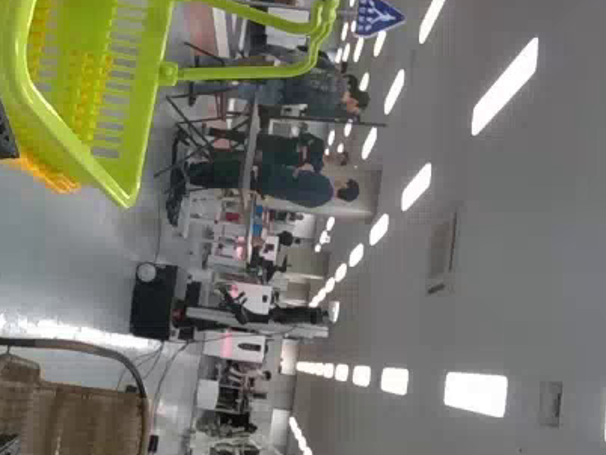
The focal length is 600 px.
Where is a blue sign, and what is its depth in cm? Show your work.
Pixel: (376, 14)
Edges: (358, 14), (404, 20)
Size in the image = sqrt((404 - 358)^2 + (20 - 14)^2) = 46 px
Physical size ≈ 46.9 cm
Depth = focal length * physical size / size in the image = 600 * 46.9 / 46 = 611.7 cm
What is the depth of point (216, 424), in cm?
932.6
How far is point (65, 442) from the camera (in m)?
1.860
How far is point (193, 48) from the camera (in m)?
5.653
